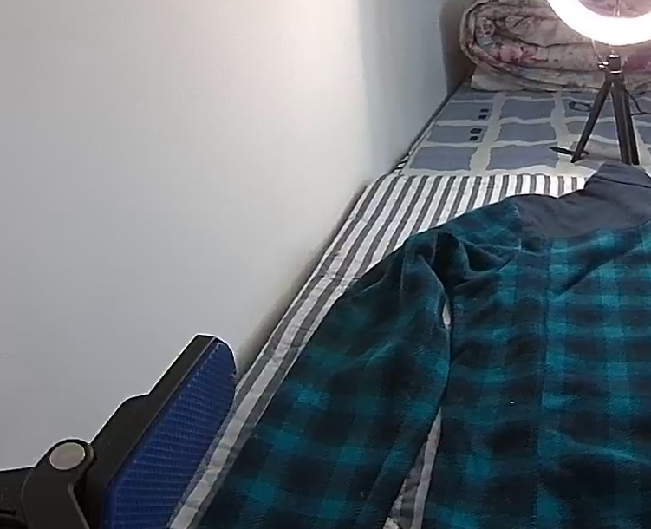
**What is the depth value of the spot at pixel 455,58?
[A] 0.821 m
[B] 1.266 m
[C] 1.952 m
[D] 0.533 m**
[B] 1.266 m

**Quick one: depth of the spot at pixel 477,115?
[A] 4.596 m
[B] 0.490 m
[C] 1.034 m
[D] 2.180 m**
[C] 1.034 m

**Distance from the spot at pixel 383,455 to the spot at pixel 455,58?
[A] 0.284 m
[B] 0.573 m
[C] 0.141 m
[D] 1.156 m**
[D] 1.156 m

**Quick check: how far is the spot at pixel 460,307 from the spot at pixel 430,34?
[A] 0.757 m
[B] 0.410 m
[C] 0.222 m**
[A] 0.757 m

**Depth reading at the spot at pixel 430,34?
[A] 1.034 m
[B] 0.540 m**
[A] 1.034 m

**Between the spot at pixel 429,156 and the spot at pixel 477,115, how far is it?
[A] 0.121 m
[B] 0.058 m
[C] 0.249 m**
[C] 0.249 m

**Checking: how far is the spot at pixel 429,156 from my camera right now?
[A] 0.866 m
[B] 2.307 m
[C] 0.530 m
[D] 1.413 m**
[A] 0.866 m

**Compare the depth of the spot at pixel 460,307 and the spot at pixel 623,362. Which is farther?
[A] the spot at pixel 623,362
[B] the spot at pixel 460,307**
[B] the spot at pixel 460,307

